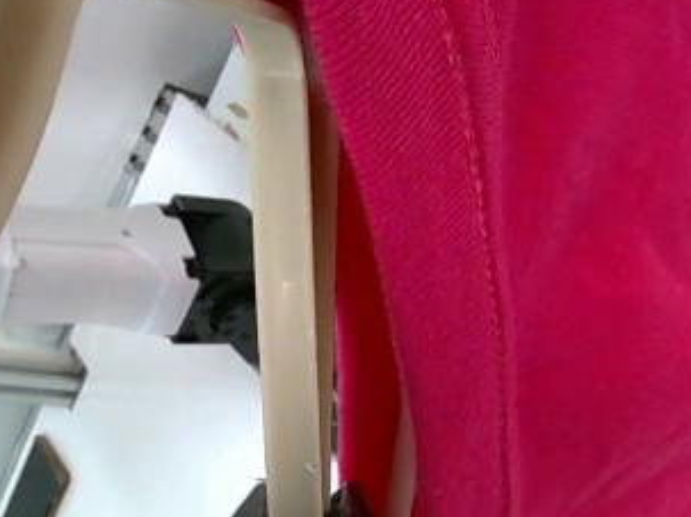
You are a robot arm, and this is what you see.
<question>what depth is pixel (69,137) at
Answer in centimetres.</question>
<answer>83.2 cm.</answer>
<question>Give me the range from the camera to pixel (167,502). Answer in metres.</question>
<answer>Roughly 0.749 m from the viewpoint.</answer>
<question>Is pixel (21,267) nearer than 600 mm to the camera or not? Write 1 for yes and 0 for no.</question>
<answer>1</answer>
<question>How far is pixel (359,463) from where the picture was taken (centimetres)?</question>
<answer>About 13.1 cm from the camera.</answer>
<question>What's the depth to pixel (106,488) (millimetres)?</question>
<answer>I'd say 824 mm.</answer>
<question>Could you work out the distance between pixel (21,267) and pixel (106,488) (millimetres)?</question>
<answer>Close to 428 mm.</answer>
